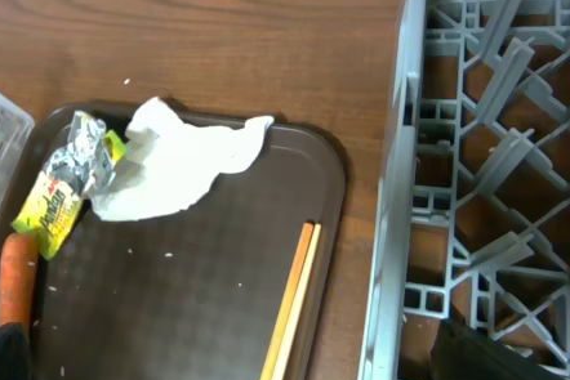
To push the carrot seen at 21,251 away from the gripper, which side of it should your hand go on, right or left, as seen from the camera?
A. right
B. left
A. right
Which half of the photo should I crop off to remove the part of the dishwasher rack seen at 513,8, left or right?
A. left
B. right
B. right
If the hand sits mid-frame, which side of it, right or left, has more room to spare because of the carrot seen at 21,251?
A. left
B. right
B. right
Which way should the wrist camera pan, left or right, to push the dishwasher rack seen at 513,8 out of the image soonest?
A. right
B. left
B. left
